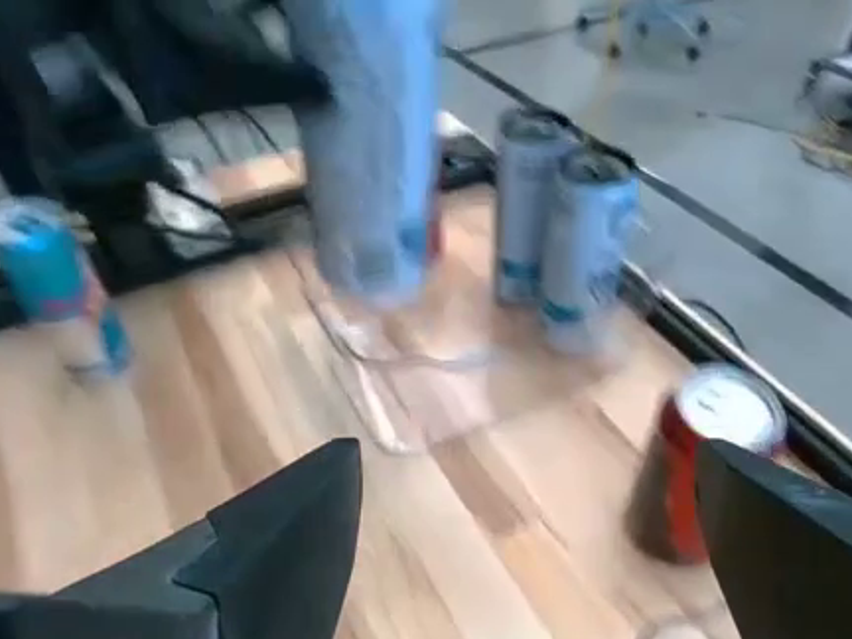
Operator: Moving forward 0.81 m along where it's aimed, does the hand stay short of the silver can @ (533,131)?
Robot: no
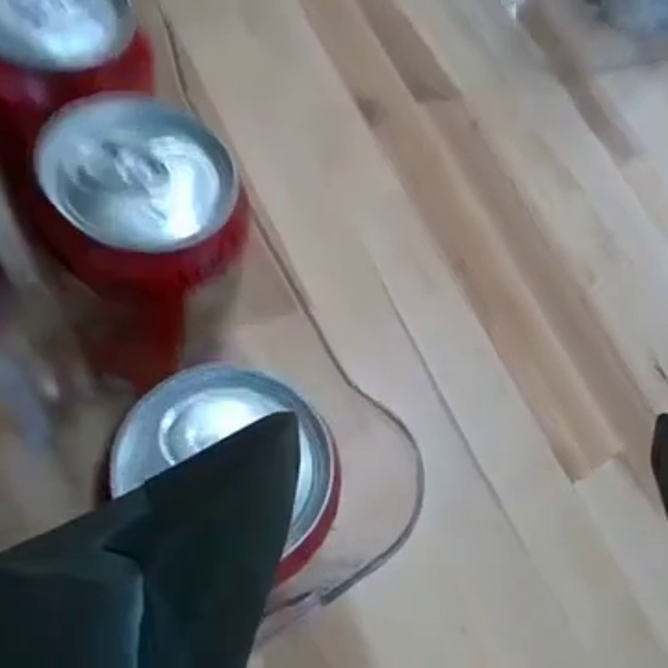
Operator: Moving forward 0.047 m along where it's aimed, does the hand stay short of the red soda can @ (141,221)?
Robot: yes
